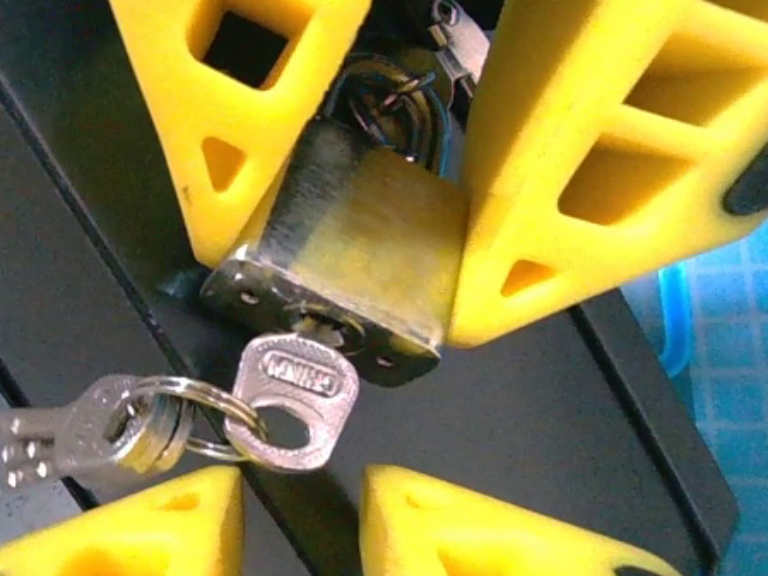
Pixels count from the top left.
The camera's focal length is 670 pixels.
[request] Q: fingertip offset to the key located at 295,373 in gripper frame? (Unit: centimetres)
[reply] 0.1 centimetres left; 1.9 centimetres up; 0.2 centimetres forward
